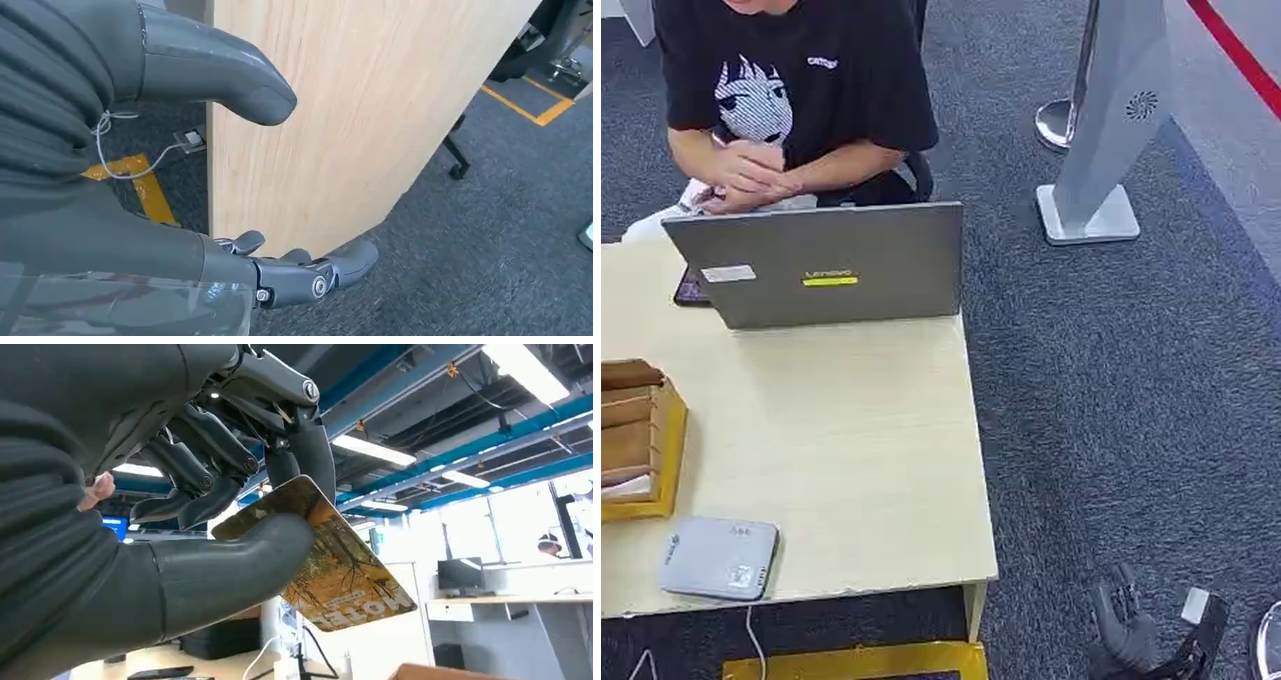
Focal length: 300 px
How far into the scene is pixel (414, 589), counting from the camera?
22.7 inches, roughly.

